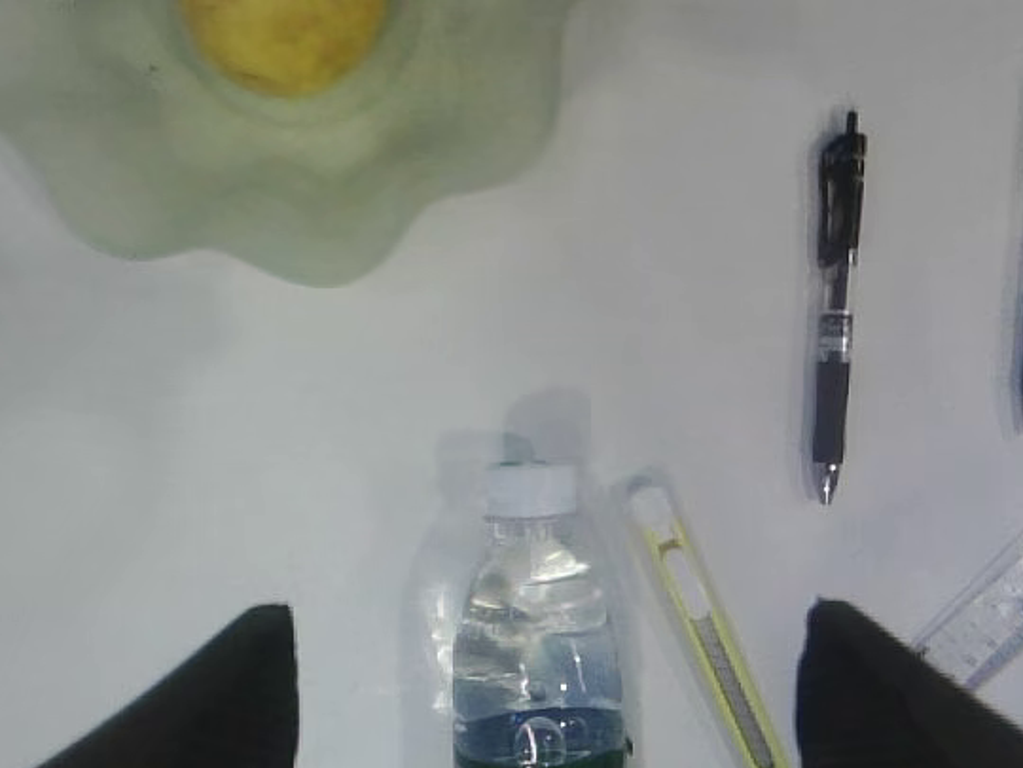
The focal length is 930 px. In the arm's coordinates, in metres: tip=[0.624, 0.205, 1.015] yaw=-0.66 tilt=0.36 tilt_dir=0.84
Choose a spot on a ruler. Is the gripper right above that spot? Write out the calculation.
Ruler: at (982, 634)
Going straight down, the gripper lands at: (523, 510)
Gap right in the picture ≈ 0.178 m
Gap up in the picture ≈ -0.049 m
Picture right, in the arm's axes = (cos(yaw), sin(yaw)) = (cos(-0.66), sin(-0.66)) = (0.790, -0.613)
Picture up, in the arm's axes = (-sin(yaw), cos(yaw)) = (0.613, 0.790)
Move = gap right × picture right + gap up × picture up = 0.178 × (0.790, -0.613) + (-0.049) × (0.613, 0.790) = (0.111, -0.148) m
New position = tip + move = (0.624, 0.205) + (0.111, -0.148) = (0.735, 0.057) m
Distance to move = √(0.111² + (-0.148)²) = 0.185 m
Lined up (within 0.02 m)? 0.185 ≥ 0.02, so no
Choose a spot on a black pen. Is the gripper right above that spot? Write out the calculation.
Black pen: at (843, 160)
Going straight down, the gripper lands at: (523, 510)
Gap right in the picture ≈ 0.118 m
Gap up in the picture ≈ 0.128 m
Picture right, in the arm's axes = (cos(yaw), sin(yaw)) = (cos(-0.66), sin(-0.66)) = (0.790, -0.613)
Picture up, in the arm's axes = (-sin(yaw), cos(yaw)) = (0.613, 0.790)
Move = gap right × picture right + gap up × picture up = 0.118 × (0.790, -0.613) + 0.128 × (0.613, 0.790) = (0.172, 0.029) m
New position = tip + move = (0.624, 0.205) + (0.172, 0.029) = (0.796, 0.234) m
Distance to move = √(0.172² + 0.029²) = 0.174 m
Lined up (within 0.02 m)? 0.174 ≥ 0.02, so no
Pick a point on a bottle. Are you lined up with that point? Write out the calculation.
Bottle: at (540, 740)
Going straight down, the gripper lands at: (523, 510)
Gap right in the picture ≈ 0.007 m
Gap up in the picture ≈ -0.072 m
Picture right, in the arm's axes = (cos(yaw), sin(yaw)) = (cos(-0.66), sin(-0.66)) = (0.790, -0.613)
Picture up, in the arm's axes = (-sin(yaw), cos(yaw)) = (0.613, 0.790)
Move = gap right × picture right + gap up × picture up = 0.007 × (0.790, -0.613) + (-0.072) × (0.613, 0.790) = (-0.039, -0.061) m
New position = tip + move = (0.624, 0.205) + (-0.039, -0.061) = (0.585, 0.144) m
Distance to move = √((-0.039)² + (-0.061)²) = 0.072 m
Lined up (within 0.02 m)? 0.072 ≥ 0.02, so no
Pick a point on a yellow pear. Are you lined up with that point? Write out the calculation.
Yellow pear: at (285, 48)
Going straight down, the gripper lands at: (523, 510)
Gap right in the picture ≈ -0.078 m
Gap up in the picture ≈ 0.148 m
Picture right, in the arm's axes = (cos(yaw), sin(yaw)) = (cos(-0.66), sin(-0.66)) = (0.790, -0.613)
Picture up, in the arm's axes = (-sin(yaw), cos(yaw)) = (0.613, 0.790)
Move = gap right × picture right + gap up × picture up = -0.078 × (0.790, -0.613) + 0.148 × (0.613, 0.790) = (0.029, 0.165) m
New position = tip + move = (0.624, 0.205) + (0.029, 0.165) = (0.653, 0.370) m
Distance to move = √(0.029² + 0.165²) = 0.168 m
Lined up (within 0.02 m)? 0.168 ≥ 0.02, so no
